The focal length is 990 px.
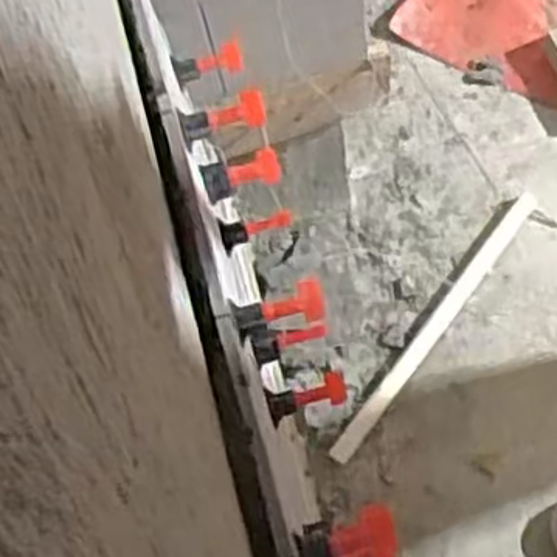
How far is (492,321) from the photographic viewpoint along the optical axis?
4.370ft

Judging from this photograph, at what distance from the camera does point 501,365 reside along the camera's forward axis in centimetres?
131.4

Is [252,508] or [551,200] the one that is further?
[551,200]

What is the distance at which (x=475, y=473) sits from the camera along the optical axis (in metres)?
1.271

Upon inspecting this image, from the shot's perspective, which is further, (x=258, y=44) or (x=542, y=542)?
(x=542, y=542)

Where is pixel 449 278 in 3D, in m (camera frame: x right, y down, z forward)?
(0.236, 0.000, 1.354)

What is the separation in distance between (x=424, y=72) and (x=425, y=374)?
0.466 meters

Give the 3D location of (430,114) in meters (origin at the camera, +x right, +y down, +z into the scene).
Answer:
(0.226, -0.245, 1.455)

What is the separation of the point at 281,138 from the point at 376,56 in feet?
0.480

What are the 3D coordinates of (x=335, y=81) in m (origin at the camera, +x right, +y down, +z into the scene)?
(0.061, -0.207, 1.037)

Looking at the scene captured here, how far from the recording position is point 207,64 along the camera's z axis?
2.850 feet

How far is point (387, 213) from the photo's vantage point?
141.4 cm

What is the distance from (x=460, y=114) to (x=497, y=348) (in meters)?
0.365

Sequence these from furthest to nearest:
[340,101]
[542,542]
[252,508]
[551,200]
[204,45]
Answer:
[551,200], [542,542], [340,101], [204,45], [252,508]

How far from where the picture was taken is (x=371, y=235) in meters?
1.404

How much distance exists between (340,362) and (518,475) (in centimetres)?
27.8

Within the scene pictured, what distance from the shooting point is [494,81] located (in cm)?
145.4

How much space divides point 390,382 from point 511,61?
20.74 inches

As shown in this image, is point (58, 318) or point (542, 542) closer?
point (58, 318)

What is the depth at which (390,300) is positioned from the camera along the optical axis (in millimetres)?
1355

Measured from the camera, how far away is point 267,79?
0.988 m

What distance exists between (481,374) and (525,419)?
0.083 metres

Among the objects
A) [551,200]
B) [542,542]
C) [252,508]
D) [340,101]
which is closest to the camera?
[252,508]
